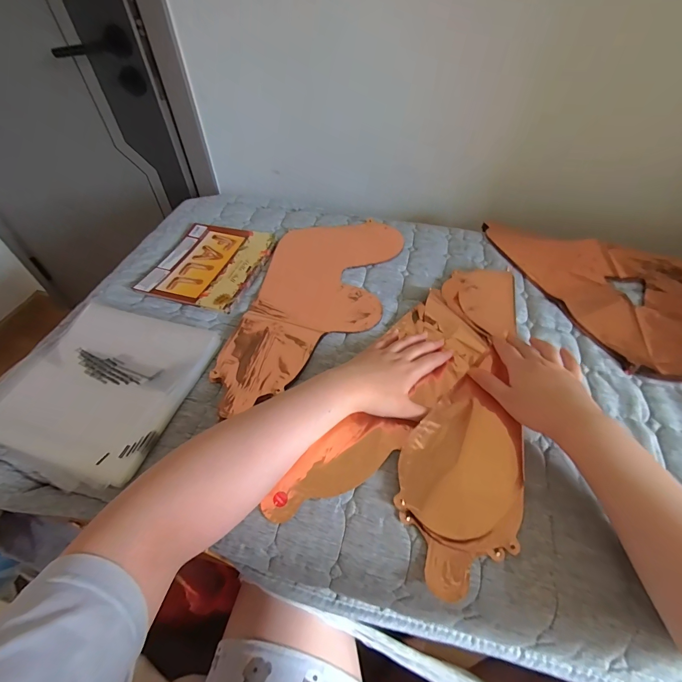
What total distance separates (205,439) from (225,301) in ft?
0.81

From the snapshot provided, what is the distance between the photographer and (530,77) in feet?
2.27

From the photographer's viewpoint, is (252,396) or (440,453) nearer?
(440,453)

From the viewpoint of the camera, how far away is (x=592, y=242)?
63.9 centimetres

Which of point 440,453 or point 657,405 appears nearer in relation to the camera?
point 440,453

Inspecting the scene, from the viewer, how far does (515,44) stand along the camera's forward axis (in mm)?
667

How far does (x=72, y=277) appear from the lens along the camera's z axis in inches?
54.24

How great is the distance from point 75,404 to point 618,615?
59.5cm

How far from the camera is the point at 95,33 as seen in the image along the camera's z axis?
2.396 ft

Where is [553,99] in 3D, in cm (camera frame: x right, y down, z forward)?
(43.6, -49.7, 70.4)

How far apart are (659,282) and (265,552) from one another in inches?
27.99

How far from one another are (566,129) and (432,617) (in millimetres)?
900

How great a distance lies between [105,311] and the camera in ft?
1.64

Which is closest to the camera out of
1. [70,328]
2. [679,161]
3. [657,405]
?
[657,405]

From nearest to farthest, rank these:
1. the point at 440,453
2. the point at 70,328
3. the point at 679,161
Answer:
the point at 440,453, the point at 70,328, the point at 679,161

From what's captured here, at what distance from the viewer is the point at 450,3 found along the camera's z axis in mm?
630

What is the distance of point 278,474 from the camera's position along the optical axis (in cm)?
34.8

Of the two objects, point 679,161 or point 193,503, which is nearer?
point 193,503

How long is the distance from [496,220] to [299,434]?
78.0 centimetres

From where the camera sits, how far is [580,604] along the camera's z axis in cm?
30.0

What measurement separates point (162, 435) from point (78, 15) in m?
0.90

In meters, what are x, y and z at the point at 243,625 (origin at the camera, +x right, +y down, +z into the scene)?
(-0.130, 0.379, 0.456)

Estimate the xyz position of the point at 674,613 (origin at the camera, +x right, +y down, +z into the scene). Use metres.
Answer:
(0.260, 0.212, 0.266)
